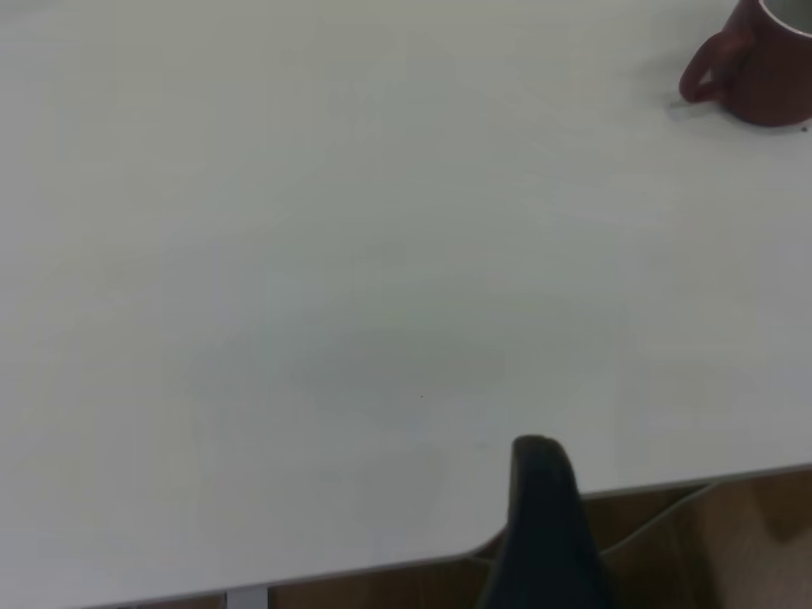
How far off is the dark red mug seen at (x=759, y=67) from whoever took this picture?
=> 21.0 in
